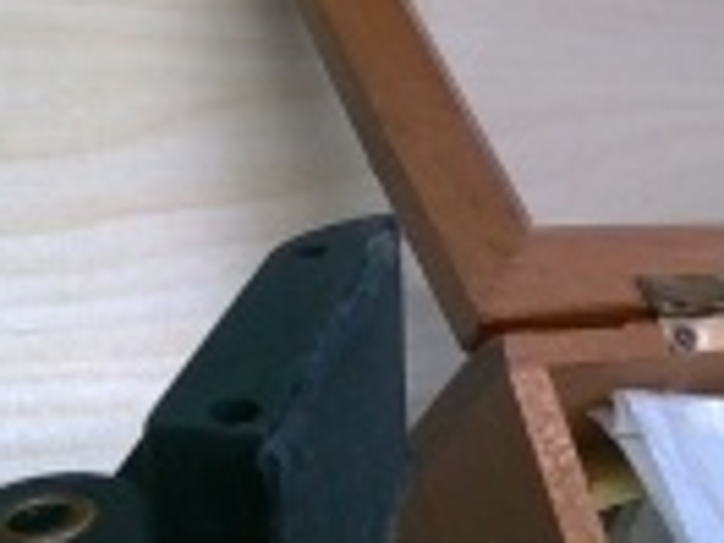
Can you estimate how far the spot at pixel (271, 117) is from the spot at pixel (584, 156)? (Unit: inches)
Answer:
That's roughly 2.9 inches.
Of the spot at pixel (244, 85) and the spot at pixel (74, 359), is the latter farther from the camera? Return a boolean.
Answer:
False
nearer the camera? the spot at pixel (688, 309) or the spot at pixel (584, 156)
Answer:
The spot at pixel (688, 309) is nearer.
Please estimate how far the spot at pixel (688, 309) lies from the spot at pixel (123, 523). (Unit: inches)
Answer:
About 5.3 inches, straight-line.
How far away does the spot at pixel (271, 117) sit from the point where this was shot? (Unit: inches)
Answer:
That's 9.8 inches.
